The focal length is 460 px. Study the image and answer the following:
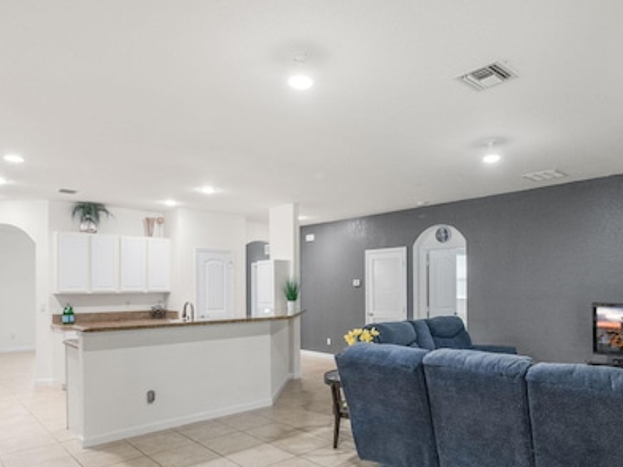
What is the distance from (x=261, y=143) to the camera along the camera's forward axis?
14.0 ft

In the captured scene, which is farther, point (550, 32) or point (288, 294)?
point (288, 294)

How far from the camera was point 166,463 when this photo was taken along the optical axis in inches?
138

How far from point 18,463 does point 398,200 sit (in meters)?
5.38

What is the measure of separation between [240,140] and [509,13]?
8.16 feet

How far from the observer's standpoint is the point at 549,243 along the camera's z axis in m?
5.88

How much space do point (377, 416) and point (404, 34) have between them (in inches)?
91.2

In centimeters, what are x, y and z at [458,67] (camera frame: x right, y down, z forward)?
(86, -95, 277)

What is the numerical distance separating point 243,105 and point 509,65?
1743 millimetres

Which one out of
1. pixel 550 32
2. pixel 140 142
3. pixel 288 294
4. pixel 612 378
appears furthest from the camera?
pixel 288 294

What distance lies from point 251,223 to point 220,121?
5.78 m

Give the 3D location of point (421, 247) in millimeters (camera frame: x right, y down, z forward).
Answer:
(1861, 247, 7655)

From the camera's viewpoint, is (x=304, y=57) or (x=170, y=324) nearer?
(x=304, y=57)

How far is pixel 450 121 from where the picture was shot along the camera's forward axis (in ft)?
12.0

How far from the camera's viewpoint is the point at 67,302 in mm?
6795

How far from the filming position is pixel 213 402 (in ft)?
15.4

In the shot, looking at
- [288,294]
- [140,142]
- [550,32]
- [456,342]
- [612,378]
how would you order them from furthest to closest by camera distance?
[288,294]
[456,342]
[140,142]
[550,32]
[612,378]

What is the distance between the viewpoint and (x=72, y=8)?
7.59ft

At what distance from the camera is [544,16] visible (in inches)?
88.4

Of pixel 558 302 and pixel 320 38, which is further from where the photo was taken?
pixel 558 302

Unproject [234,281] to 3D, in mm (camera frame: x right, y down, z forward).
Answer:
(-1293, 859, 7989)

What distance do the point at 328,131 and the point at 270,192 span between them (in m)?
2.51

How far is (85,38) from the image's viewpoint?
2572 millimetres
